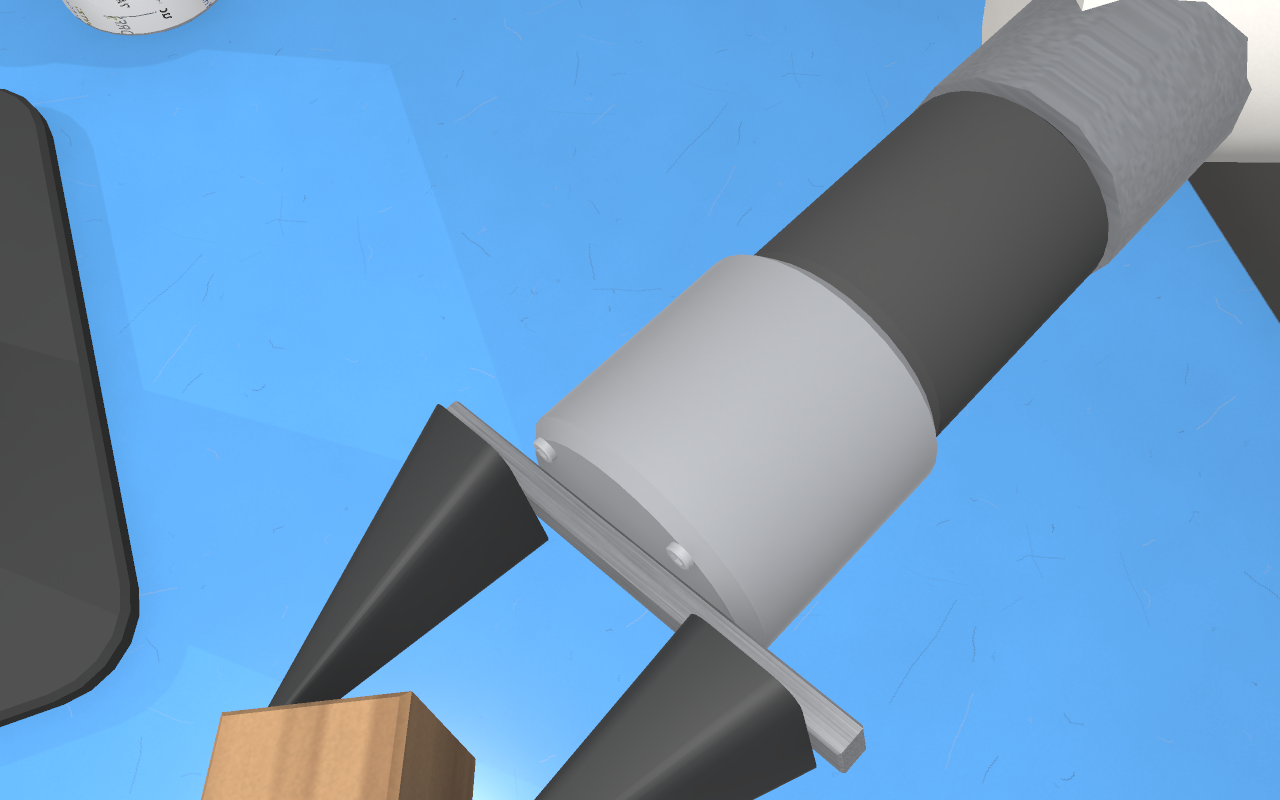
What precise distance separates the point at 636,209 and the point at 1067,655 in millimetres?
194

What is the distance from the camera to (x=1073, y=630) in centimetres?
30.9

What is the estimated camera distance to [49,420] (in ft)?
1.060

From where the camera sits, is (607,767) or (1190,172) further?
(1190,172)

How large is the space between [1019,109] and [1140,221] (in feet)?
0.128

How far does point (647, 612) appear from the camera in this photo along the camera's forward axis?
12.24 inches

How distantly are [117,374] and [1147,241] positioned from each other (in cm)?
34.0

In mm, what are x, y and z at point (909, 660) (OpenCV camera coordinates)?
(77, 74, 306)

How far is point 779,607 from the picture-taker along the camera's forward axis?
177mm

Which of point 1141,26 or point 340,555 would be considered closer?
point 1141,26

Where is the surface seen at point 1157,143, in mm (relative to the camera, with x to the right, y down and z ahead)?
(102, -51, 211)

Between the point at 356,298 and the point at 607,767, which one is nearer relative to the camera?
the point at 607,767

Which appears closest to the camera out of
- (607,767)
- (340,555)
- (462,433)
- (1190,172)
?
(607,767)

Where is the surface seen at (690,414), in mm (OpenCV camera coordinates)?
(8, 2, 172)

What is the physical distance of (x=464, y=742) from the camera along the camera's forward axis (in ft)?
0.975

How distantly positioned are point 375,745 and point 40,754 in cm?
19.0

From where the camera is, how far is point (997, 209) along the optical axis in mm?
196

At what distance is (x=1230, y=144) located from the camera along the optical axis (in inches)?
9.49

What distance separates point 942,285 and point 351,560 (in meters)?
0.117

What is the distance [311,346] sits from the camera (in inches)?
13.53

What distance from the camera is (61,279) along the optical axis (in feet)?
1.121

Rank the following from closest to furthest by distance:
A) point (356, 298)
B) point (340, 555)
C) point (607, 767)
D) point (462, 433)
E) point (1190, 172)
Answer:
point (607, 767)
point (462, 433)
point (1190, 172)
point (340, 555)
point (356, 298)

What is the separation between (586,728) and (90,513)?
0.158m
